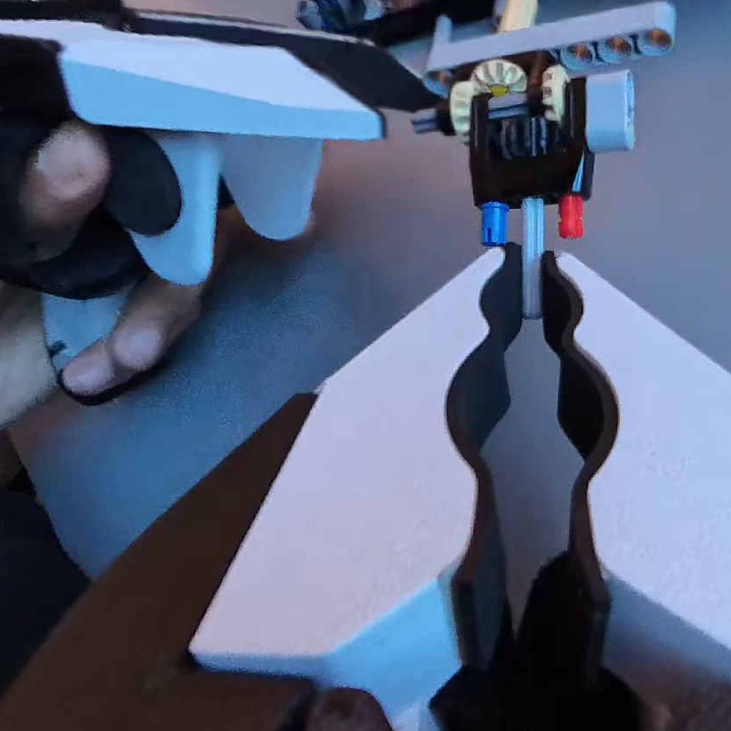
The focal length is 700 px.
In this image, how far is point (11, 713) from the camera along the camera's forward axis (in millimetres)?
71

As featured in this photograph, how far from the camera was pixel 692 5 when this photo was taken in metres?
0.178

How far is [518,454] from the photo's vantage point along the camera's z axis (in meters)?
0.180

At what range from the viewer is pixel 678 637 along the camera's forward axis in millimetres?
62

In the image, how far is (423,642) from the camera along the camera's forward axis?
0.232ft

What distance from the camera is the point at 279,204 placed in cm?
21.9

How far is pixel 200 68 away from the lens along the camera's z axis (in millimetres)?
155
